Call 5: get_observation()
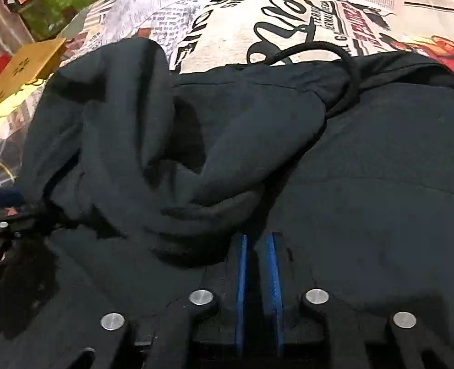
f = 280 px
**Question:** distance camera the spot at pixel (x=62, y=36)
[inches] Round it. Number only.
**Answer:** 34

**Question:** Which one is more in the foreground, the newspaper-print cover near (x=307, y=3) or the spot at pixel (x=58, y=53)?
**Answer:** newspaper-print cover near (x=307, y=3)

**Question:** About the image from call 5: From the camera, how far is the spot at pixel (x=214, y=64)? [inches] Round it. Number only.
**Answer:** 11

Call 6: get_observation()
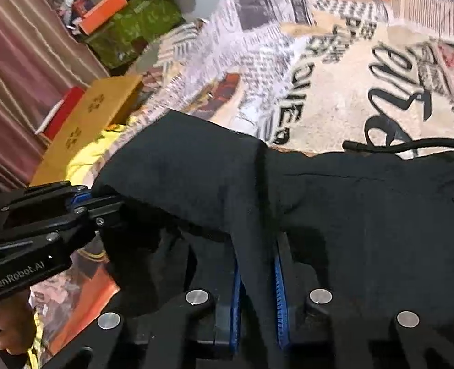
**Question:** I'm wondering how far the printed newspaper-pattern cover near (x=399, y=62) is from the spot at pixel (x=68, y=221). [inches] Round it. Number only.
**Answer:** 14

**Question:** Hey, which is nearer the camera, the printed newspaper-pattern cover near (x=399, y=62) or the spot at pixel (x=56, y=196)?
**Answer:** spot at pixel (x=56, y=196)

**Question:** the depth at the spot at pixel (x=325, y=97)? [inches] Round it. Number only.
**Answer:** 11

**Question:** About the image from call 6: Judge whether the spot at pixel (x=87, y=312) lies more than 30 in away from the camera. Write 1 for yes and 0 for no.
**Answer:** 0

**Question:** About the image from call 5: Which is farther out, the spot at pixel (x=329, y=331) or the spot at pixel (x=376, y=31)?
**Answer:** spot at pixel (x=376, y=31)

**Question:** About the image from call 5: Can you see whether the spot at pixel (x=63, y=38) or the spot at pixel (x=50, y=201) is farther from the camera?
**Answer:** spot at pixel (x=63, y=38)

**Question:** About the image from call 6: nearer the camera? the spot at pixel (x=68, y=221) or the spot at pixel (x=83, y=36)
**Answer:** spot at pixel (x=68, y=221)

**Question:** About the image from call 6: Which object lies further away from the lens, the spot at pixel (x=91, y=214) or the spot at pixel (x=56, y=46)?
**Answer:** spot at pixel (x=56, y=46)

